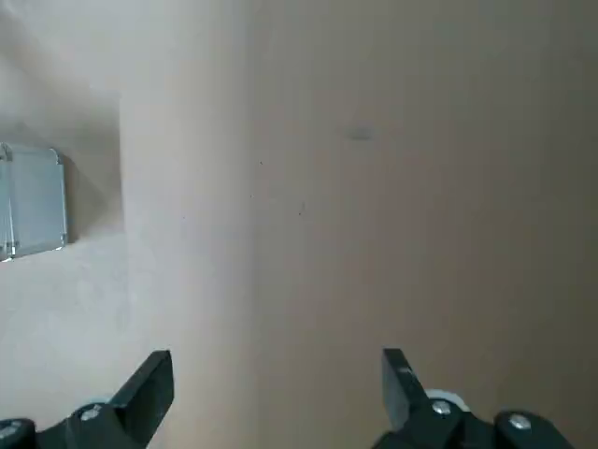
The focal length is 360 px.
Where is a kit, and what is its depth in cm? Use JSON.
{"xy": [33, 198], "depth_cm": 52.0}
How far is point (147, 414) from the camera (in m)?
0.116
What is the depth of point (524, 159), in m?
0.572
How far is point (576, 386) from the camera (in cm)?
60.7
